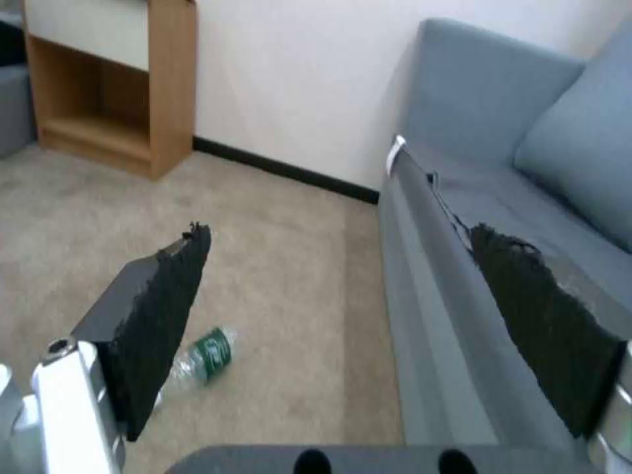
Estimate the distance from the camera to the point at (567, 185).
Approx. 83.6 centimeters
How far back from the lens is the point at (395, 77)?
Approx. 123.3 centimeters
Depth to the point at (70, 130), please.
Approx. 108.6 centimeters
What's the depth of the point at (476, 30) in this frame?
Approx. 105.2 centimeters
distance from camera to the point at (549, 78)?
Approx. 103.4 centimeters
Measure the straight-line distance from the point at (6, 132) to the point at (567, 185).
Approx. 161.9 centimeters
